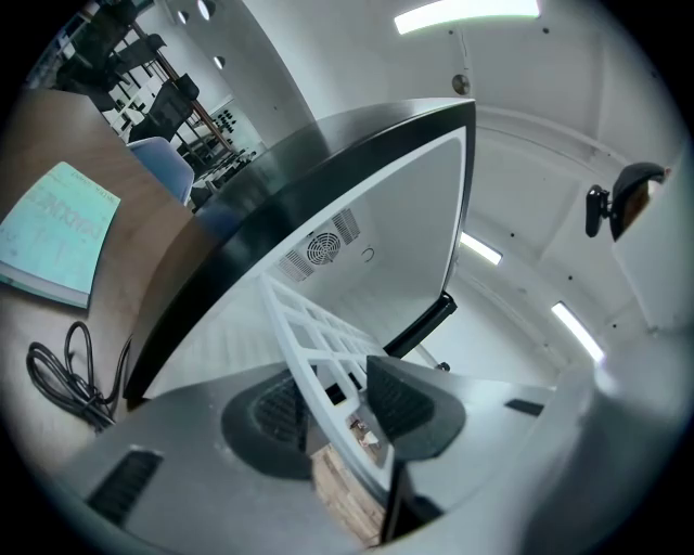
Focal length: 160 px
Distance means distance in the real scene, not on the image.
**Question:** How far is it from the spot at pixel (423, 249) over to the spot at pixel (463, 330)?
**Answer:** Roughly 3.224 m in a straight line.

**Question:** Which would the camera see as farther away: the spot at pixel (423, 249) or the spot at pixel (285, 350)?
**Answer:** The spot at pixel (423, 249) is deeper.

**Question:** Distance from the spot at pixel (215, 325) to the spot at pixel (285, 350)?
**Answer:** It comes to 0.264 m.

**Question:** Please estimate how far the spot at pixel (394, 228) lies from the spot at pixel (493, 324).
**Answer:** Looks like 3.444 m.

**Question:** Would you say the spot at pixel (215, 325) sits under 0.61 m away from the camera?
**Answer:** yes

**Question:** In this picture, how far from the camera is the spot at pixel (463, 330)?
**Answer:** Around 2.581 m.

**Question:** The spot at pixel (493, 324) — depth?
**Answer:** 2.350 m from the camera.

